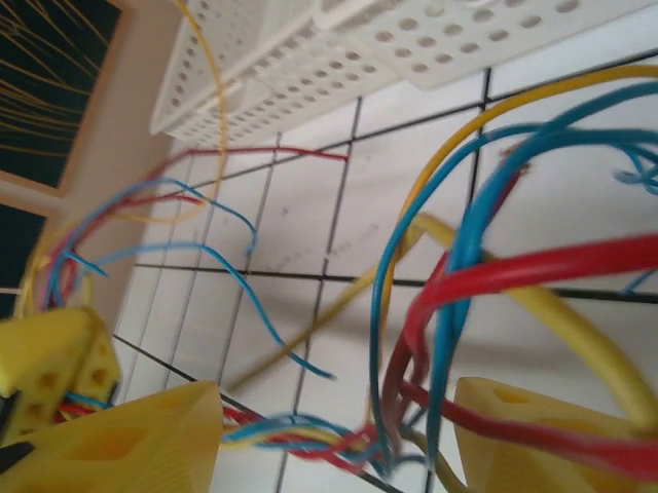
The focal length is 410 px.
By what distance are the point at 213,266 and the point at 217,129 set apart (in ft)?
0.42

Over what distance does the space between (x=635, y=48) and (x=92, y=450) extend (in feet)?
0.74

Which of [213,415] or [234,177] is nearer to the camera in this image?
[213,415]

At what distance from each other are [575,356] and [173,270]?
0.41 m

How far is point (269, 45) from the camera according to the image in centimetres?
23.5

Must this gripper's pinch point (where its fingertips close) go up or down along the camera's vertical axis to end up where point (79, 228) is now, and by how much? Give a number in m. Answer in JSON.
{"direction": "up", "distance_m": 0.045}

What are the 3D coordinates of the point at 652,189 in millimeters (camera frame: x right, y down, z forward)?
(120, -23, 149)

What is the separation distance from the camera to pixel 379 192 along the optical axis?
25.3 cm

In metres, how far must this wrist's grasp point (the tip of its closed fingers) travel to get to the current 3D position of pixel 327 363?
0.16

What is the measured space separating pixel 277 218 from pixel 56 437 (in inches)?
10.69

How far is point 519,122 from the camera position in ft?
0.63

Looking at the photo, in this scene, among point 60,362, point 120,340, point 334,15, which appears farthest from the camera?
point 120,340

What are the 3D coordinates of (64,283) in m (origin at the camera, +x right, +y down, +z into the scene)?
(-0.121, 0.015, 0.184)

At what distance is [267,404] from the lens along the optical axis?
10.80 inches

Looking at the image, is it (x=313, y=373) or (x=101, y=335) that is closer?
(x=101, y=335)

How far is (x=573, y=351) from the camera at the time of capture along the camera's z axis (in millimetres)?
152

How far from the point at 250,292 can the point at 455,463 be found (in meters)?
0.20

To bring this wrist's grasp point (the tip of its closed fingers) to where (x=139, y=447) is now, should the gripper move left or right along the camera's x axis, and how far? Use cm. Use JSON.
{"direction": "left", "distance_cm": 3.2}

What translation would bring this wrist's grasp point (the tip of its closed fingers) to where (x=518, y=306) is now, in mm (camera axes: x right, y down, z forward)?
(79, -11, 79)

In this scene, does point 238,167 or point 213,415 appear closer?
point 213,415

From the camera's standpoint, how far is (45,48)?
22.56 inches

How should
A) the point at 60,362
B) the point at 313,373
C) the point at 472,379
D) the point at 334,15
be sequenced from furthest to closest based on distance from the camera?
the point at 313,373
the point at 334,15
the point at 60,362
the point at 472,379

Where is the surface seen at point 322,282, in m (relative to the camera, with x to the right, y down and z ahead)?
(-0.004, 0.021, 0.269)

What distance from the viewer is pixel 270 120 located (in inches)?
13.48

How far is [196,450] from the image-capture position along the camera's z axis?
0.08 m

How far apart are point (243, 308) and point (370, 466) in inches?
6.70

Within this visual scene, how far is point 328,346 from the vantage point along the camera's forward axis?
0.25m
